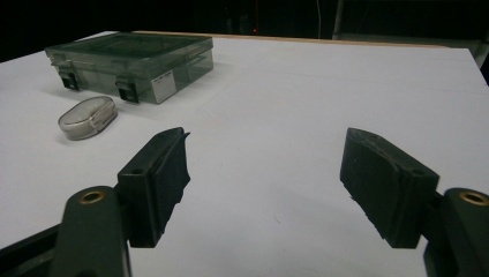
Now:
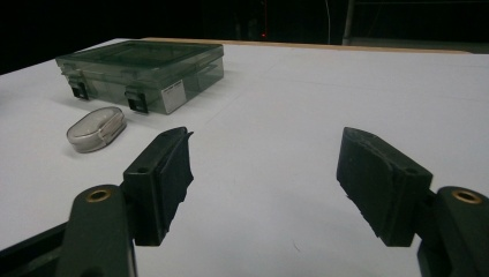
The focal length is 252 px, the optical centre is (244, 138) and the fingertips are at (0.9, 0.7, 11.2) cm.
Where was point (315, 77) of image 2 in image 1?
[302, 69]
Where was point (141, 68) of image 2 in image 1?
[131, 58]
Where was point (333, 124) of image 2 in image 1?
[326, 115]
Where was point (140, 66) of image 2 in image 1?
[130, 56]
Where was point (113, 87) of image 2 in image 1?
[104, 77]
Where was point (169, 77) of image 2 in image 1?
[159, 67]
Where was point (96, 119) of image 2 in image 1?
[87, 108]
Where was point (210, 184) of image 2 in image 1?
[202, 177]
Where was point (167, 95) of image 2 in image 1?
[158, 84]
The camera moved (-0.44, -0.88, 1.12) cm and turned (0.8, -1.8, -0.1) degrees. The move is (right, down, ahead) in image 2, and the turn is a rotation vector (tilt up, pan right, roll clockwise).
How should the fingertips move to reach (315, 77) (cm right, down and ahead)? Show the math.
Same point in image 1: (302, 69)
Lens distortion: small
Without the rotation = (302, 69) rotated by (-0.8, 1.8, 0.1) degrees = (310, 72)
Disparity in x = 310 - 315 = -5 px, too small to triangulate
Depth ~ 34.3 cm
Right of the camera = (x - centre x) * depth / focal length = (315 - 244) * 34.3 / 252 = 9.7 cm
Down from the camera = (y - centre y) * depth / focal length = (77 - 138) * 34.3 / 252 = -8.3 cm
Offset = (right, down, depth) - fingertips = (9.7, -8.3, 34.3) - (0.9, 0.7, 11.2) = (8.8, -9.0, 23.1) cm
Would closing now pinch that exact spot? no
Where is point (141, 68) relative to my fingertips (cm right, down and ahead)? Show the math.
Same point in image 1: (131, 58)
Lens distortion: small
Without the rotation = (131, 58) rotated by (-0.8, 1.8, 0.1) degrees = (141, 63)
Disparity in y = 63 - 68 = -5 px, too small to triangulate
Depth ~ 26.5 cm
Right of the camera = (x - centre x) * depth / focal length = (141 - 244) * 26.5 / 252 = -10.8 cm
Down from the camera = (y - centre y) * depth / focal length = (68 - 138) * 26.5 / 252 = -7.4 cm
Offset = (right, down, depth) - fingertips = (-10.8, -7.4, 26.5) - (0.9, 0.7, 11.2) = (-11.7, -8.1, 15.3) cm
Would closing now pinch that exact spot? no
